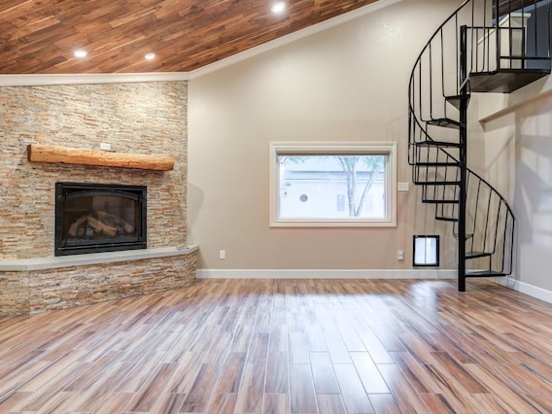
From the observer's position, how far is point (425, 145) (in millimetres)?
4364

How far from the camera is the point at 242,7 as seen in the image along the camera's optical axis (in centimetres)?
395

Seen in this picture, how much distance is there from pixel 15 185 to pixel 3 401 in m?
2.91

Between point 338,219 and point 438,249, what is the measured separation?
159cm

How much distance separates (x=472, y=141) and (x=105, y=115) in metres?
5.38

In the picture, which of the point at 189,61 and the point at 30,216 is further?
the point at 189,61

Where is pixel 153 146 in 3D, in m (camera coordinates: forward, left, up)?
(4.78, 1.79, 0.88)

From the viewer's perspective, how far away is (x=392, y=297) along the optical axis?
3.97 metres

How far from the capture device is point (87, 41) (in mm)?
3619

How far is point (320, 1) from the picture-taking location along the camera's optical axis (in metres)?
4.37

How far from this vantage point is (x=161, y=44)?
13.4ft

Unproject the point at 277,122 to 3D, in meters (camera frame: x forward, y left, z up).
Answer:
(5.04, -0.02, 1.29)

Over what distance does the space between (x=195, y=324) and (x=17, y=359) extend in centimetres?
132

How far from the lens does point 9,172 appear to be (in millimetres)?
3895

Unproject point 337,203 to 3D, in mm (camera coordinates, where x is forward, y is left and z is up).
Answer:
(5155, -975, 54)

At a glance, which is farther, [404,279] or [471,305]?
[404,279]

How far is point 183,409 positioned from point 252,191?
353 centimetres

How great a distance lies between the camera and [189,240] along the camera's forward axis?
16.6 feet

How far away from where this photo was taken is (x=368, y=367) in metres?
2.23

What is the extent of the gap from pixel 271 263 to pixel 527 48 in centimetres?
461
